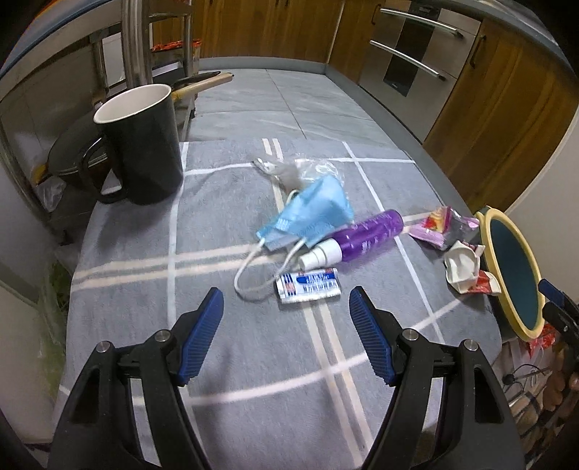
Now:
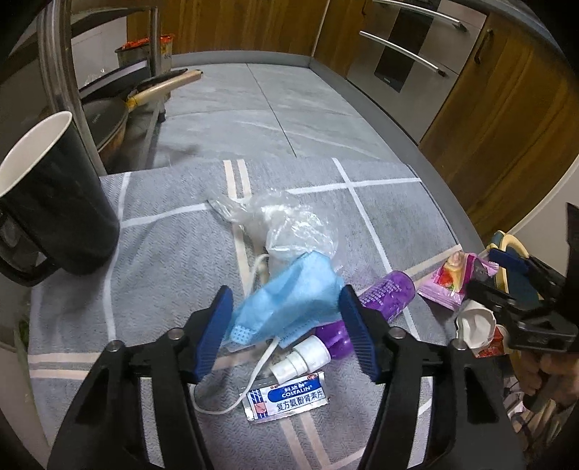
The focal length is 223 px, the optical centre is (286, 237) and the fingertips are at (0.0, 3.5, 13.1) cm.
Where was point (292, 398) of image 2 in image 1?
[314, 284]
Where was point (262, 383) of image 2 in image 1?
[292, 268]
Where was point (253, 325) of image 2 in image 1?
[291, 218]
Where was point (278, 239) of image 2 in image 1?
[305, 174]
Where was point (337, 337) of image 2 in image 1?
[348, 243]
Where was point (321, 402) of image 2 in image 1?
[336, 291]
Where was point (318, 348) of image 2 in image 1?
[334, 245]
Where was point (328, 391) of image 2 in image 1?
[340, 284]
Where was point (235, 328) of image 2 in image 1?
[278, 221]
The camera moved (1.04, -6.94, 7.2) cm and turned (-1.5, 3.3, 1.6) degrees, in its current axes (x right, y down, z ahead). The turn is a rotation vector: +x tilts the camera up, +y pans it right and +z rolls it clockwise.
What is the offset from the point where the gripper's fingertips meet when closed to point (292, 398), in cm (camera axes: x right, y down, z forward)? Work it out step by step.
In image 1: (314, 284)
Lens distortion: too large to triangulate
Depth by eye: about 11.5 cm
Right of the camera: about 0.4 cm
Down from the camera: about 10.4 cm
From the fingertips = (right, down, depth) - fingertips = (0.4, 10.4, 11.5) - (0.0, 3.5, 13.1) = (0.4, 6.9, -1.6) cm
Between the fingers? no
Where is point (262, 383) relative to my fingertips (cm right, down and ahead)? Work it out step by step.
In image 1: (292, 268)
Lens distortion: too large to triangulate
Depth by eye: about 12.0 cm
Right of the camera: about -1.6 cm
Down from the camera: about 9.4 cm
From the fingertips = (right, down, depth) - fingertips = (-1.6, 9.4, 12.0) - (0.0, 3.5, 13.1) = (-1.6, 5.9, -1.1) cm
Between the fingers? no
